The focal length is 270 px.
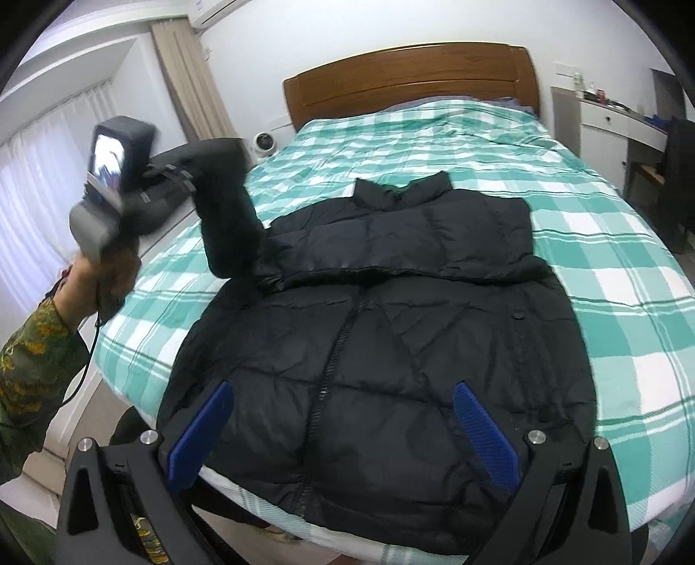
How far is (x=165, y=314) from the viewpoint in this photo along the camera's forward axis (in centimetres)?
51.5

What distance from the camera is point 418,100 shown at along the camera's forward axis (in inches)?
51.82

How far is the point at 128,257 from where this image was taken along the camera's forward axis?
14.7 centimetres

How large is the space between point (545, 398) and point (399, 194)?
1.590ft

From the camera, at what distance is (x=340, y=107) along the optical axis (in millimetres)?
1643

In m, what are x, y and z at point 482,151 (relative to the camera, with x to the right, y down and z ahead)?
(0.539, -0.565, 0.806)

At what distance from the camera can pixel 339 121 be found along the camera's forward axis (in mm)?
1486

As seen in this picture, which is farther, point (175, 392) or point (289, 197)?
point (289, 197)

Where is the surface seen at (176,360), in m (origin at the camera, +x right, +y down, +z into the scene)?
(-0.256, 0.094, 0.350)

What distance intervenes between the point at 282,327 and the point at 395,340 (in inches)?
5.30

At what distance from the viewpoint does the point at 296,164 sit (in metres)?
1.218

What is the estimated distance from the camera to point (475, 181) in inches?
23.65

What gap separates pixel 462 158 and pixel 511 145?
0.332 meters

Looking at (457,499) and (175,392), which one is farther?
(175,392)

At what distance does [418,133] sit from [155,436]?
1.574 m

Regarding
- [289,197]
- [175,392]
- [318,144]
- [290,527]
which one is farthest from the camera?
[318,144]

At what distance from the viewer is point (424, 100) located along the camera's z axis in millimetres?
1289

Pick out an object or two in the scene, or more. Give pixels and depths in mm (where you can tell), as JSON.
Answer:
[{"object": "black puffer jacket", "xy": [391, 348], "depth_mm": 256}, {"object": "bed", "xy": [608, 304]}, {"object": "wooden headboard", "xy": [413, 74], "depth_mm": 1312}]
